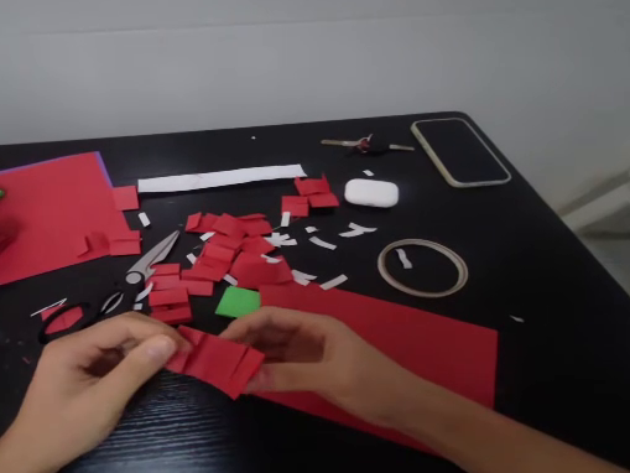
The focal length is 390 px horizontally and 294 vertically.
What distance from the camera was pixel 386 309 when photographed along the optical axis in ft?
1.322

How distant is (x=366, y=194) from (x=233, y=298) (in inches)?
8.78

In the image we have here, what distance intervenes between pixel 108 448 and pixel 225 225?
0.432 metres

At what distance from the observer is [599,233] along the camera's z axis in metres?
1.632

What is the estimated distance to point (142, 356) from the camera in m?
0.217

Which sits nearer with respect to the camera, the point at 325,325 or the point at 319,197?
the point at 325,325

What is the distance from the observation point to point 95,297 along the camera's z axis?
34.8 cm

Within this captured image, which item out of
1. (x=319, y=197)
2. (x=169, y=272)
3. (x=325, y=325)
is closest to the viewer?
(x=325, y=325)

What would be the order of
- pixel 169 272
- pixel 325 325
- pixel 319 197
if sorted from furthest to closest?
pixel 319 197 > pixel 169 272 > pixel 325 325

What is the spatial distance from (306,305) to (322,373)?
13.6 cm

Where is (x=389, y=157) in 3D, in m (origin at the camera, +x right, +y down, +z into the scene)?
(0.090, -0.135, 0.544)

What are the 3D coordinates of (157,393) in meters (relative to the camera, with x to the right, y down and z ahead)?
(-0.199, 0.267, 0.474)

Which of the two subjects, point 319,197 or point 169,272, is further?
point 319,197

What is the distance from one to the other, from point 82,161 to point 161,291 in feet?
0.853

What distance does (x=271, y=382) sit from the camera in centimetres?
24.5

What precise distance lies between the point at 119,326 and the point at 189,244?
18.5 cm

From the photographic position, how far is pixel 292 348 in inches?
12.09

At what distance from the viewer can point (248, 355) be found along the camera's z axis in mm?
247

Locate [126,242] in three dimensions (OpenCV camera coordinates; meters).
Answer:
(-0.201, 0.009, 0.392)

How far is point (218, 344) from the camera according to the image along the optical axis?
0.854 feet

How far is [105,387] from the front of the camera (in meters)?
0.207

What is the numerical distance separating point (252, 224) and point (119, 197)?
166mm
